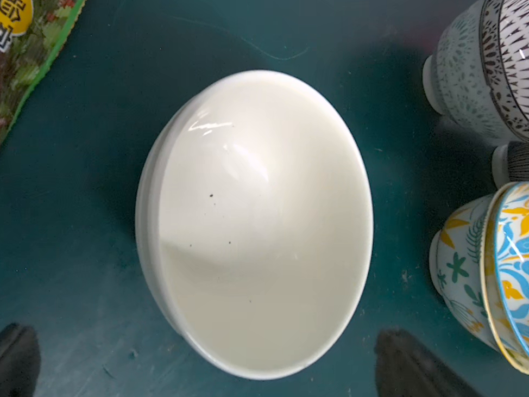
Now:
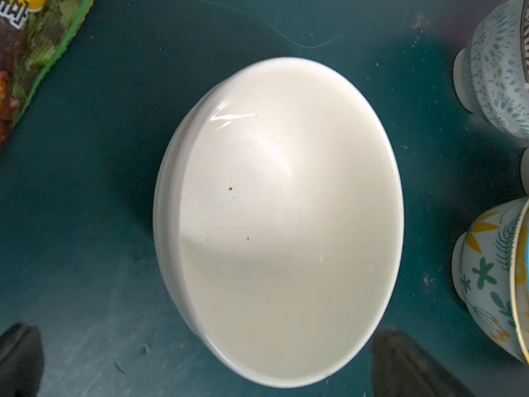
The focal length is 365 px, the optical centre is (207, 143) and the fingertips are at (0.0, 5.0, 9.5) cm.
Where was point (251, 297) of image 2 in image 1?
[233, 298]
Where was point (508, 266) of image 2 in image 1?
[478, 259]
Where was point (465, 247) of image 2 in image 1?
[440, 243]
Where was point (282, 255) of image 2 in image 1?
[261, 257]
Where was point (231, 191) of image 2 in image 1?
[211, 198]
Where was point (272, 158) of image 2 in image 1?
[250, 165]
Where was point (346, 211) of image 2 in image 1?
[320, 213]
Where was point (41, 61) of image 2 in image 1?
[25, 81]
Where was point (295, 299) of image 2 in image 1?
[275, 297]
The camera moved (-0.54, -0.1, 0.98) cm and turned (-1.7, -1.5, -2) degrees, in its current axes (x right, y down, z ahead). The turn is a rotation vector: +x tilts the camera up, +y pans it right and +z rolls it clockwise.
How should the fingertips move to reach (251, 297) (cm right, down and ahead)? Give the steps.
In image 1: (233, 298)
Lens distortion: small
Without the rotation = (233, 298) rotated by (1.7, 1.5, 2) degrees = (237, 287)
Shift in x = 237 − 251 = -14 px
Pixels from centre = 237 − 207 = 30 px
Depth = (focal length × move right − pixels from centre × move ahead) / shift = (365 × (-0.54) − 30 × 0.98) / (-14) = (-197.1 − 29.4) / (-14) = -226.5 / (-14) = 16.2 cm
Right of the camera ≈ 1.9 cm
Down from the camera ≈ 6.4 cm
Offset = (right, down, depth) − fingertips = (1.9, 6.4, 16.2) − (0.0, 5.0, 9.5) = (1.9, 1.4, 6.7) cm
Between the fingers? no
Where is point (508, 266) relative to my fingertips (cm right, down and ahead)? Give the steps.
In image 1: (478, 259)
Lens distortion: small
Without the rotation = (478, 259) rotated by (1.7, 1.5, 2) degrees = (486, 259)
Shift in x = 486 − 508 = -22 px
Pixels from centre = 486 − 207 = 279 px
Depth = (focal length × move right − pixels from centre × move ahead) / shift = (365 × (-0.54) − 279 × 0.98) / (-22) = (-197.1 − 273.42) / (-22) = -470.52 / (-22) = 21.4 cm
Right of the camera ≈ 17.7 cm
Down from the camera ≈ 6.7 cm
Offset = (right, down, depth) − fingertips = (17.7, 6.7, 21.4) − (0.0, 5.0, 9.5) = (17.7, 1.7, 11.9) cm
Between the fingers? no
